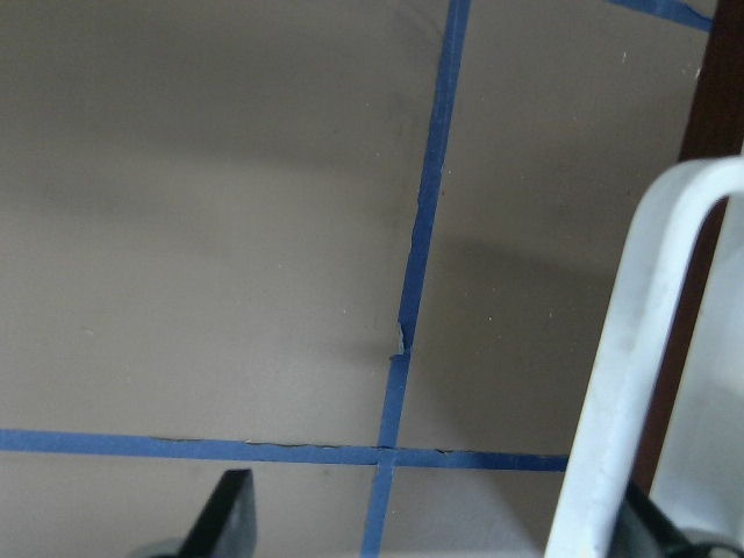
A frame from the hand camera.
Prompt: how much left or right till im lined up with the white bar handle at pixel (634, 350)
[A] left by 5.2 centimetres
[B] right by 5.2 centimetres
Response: B

